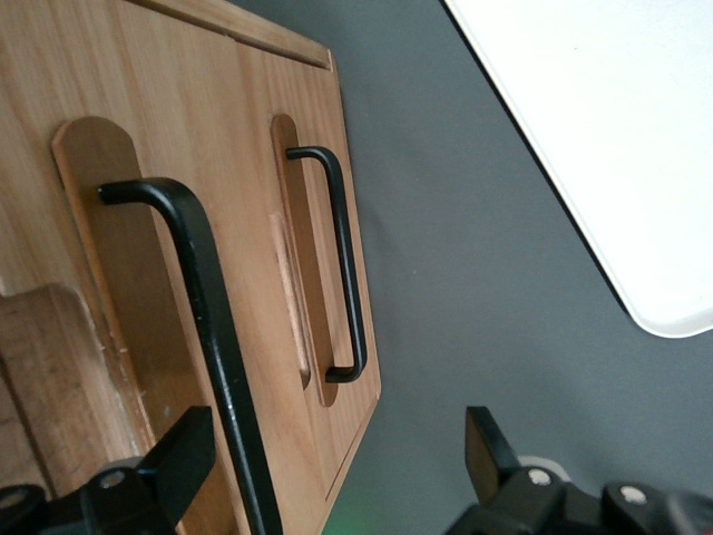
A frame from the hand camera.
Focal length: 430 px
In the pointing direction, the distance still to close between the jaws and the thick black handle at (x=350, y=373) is 15.1 cm.
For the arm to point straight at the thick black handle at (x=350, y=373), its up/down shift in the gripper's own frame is 4.3 cm down.
